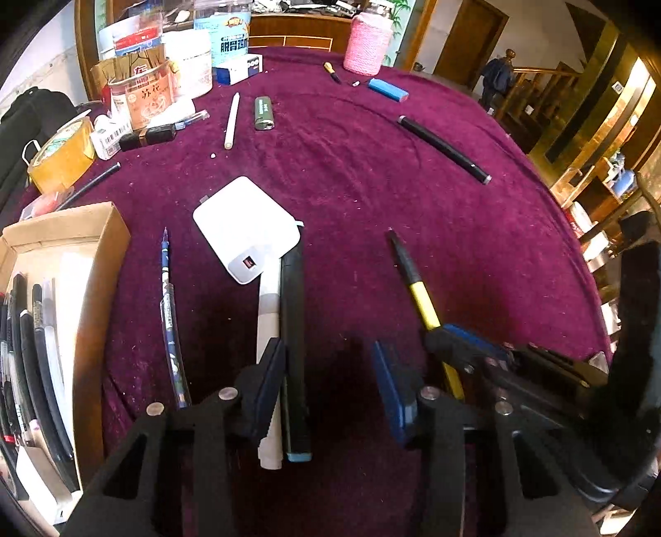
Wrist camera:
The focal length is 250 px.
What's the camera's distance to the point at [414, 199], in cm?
Somewhere near 22.0 cm.

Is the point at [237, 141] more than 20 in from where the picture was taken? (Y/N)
N

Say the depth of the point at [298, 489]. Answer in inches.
Around 4.0 in.

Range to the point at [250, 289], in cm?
About 15.2 cm.

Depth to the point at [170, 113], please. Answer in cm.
20.8 cm from the camera.

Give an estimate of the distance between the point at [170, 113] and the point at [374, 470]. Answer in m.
~0.381 m

